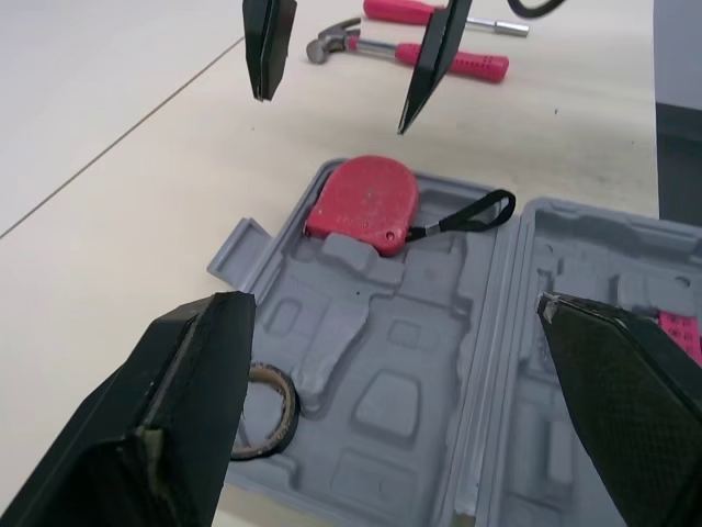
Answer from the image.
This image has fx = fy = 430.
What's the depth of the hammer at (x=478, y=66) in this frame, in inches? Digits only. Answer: 14.3
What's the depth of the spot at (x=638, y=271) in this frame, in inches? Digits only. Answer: 9.3
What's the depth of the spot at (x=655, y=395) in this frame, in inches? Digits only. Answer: 2.5
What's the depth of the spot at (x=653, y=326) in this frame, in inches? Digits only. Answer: 2.9
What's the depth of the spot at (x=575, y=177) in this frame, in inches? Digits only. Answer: 11.7
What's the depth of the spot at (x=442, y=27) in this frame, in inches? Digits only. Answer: 7.1
